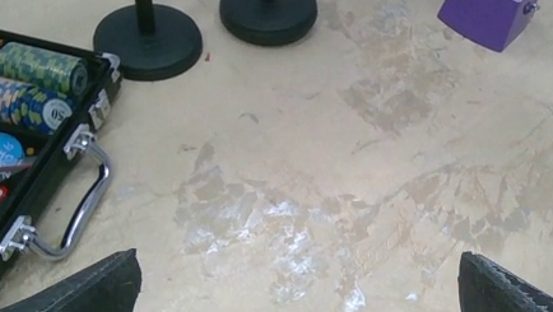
### The surface at x=23, y=51 is how far from the camera in inches? Number only.
20.0

### Distance of the surface at x=122, y=52 from the lens in inches? Number only.
22.1

### how far is it the surface at x=333, y=208 to the surface at x=23, y=51
Report lengths in inches. Number only.
12.1

### The surface at x=205, y=168 is how far from the surface at x=181, y=222 in inches? Number only.
2.3

### Checking: how far is the surface at x=400, y=204 from the surface at x=122, y=52 in inches? Number only.
12.2

